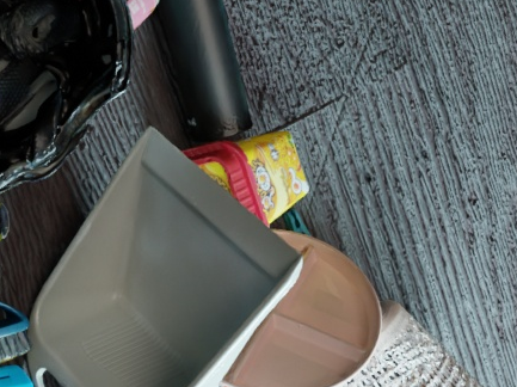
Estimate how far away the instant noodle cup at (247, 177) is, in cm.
119.4
